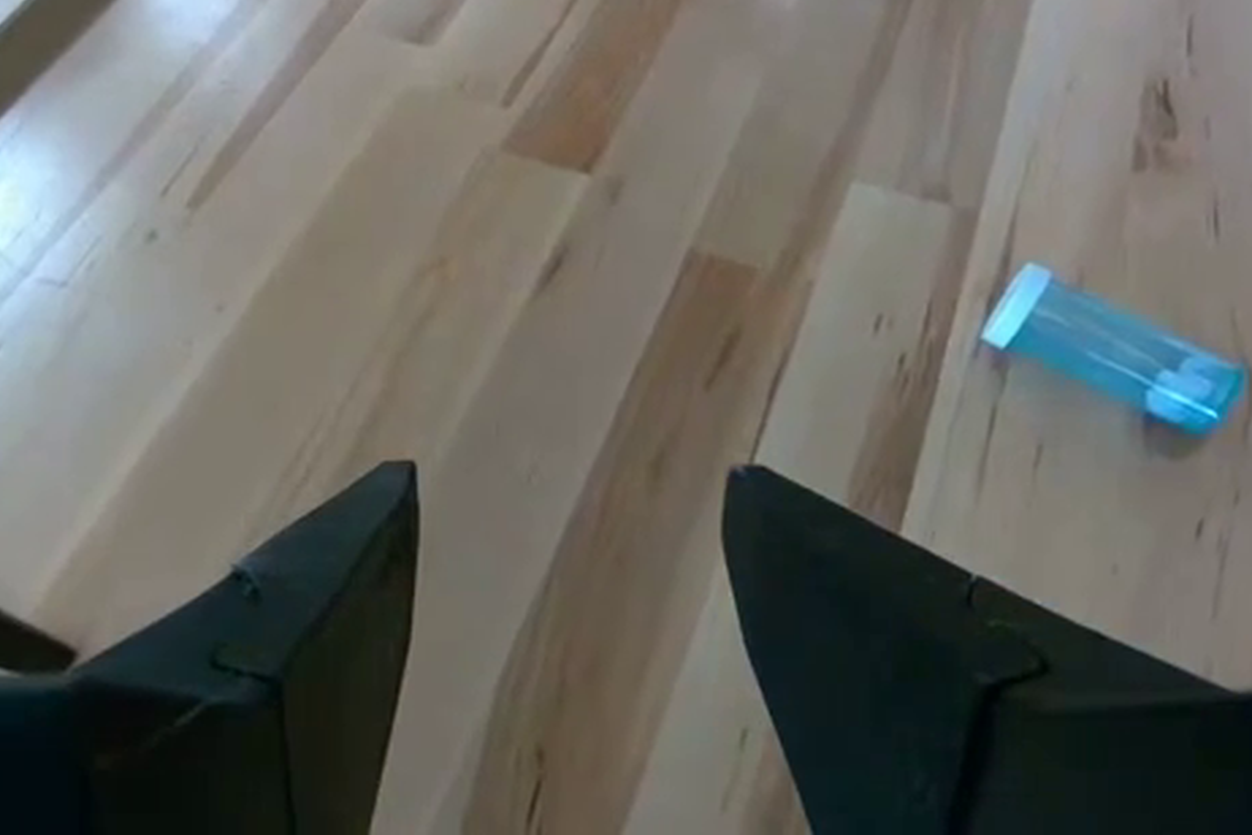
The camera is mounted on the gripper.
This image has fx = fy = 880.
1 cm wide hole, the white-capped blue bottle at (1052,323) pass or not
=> no
